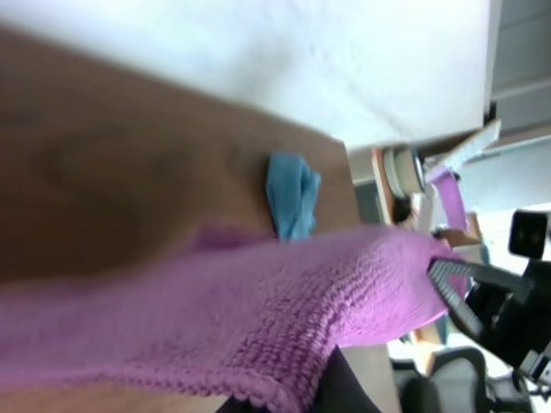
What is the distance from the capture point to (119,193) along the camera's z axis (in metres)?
0.352

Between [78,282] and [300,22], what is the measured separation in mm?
359

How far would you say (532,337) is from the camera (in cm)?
26.4

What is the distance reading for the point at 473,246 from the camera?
5.748 ft

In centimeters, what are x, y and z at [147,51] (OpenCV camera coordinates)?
(-14.1, -17.2, 41.9)

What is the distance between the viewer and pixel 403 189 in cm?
134.8

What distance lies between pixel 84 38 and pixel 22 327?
0.252 m

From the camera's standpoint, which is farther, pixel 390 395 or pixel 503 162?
pixel 503 162

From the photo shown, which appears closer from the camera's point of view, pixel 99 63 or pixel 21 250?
pixel 21 250

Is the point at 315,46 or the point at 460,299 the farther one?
the point at 315,46

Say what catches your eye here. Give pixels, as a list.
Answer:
- cloth [224,316]

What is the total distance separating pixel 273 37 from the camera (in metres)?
0.452

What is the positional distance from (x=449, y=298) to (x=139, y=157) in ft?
1.030

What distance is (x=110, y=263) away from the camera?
0.329m

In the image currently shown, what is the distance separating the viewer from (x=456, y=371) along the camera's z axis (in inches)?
67.60

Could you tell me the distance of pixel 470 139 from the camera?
1395 mm

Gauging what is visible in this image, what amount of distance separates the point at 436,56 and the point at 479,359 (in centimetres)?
158.2

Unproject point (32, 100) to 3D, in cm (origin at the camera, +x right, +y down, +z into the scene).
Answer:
(-18.9, -8.3, 30.1)
